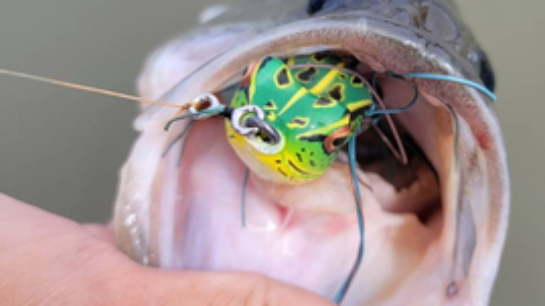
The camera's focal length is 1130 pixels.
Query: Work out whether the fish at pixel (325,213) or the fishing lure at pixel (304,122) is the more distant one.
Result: the fish
